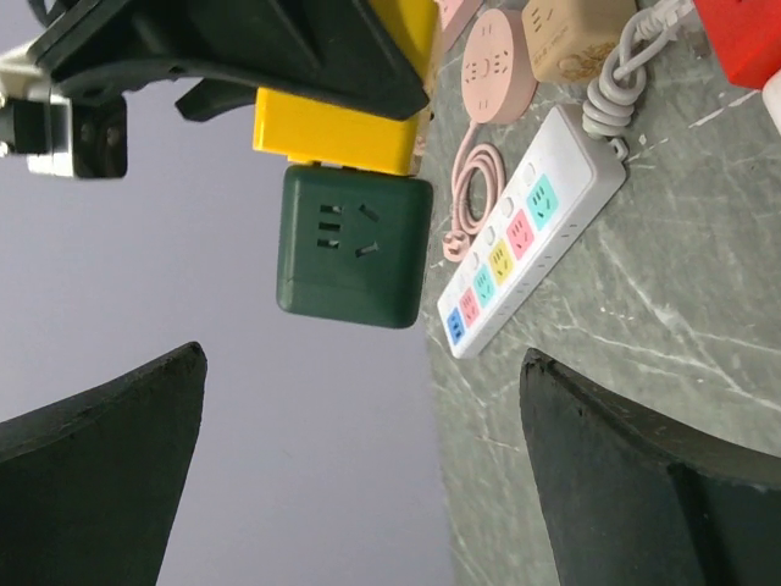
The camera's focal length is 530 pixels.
Q: Suppose a depth-based mist overlay is applied to the picture. Which of the beige adapter located at 574,27 or the dark green cube adapter located at 354,213 would be hidden more by the mist?
A) the beige adapter
B) the dark green cube adapter
A: A) the beige adapter
Q: Would a stick that only spans the distance from the camera to the red plug be long enough to touch the white power strip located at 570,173 from the camera?
A) yes
B) no
A: B) no
Q: Pulled directly away from the camera, would the white power strip lead the way ahead of the dark green cube adapter located at 354,213?
A) yes
B) no
A: A) yes
Q: Would it be accurate to say the beige adapter located at 574,27 is farther from the camera than the red plug?
A) yes
B) no
A: A) yes
Q: Would a rule saying the gripper must be to the right of the beige adapter located at 574,27, in the camera's view, be satisfied?
A) yes
B) no
A: B) no
Q: Suppose the dark green cube adapter located at 354,213 is dragged straight away from the red plug. Which way does it move in the camera's view, left or right?
A) left
B) right
A: A) left
